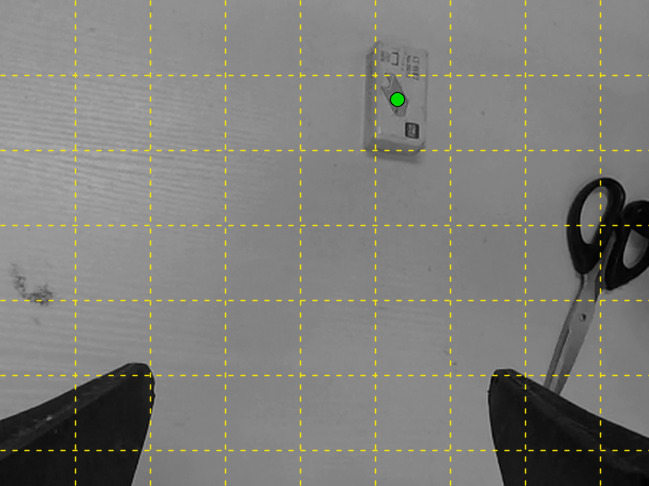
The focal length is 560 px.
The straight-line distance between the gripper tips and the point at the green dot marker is 19.6 centimetres.
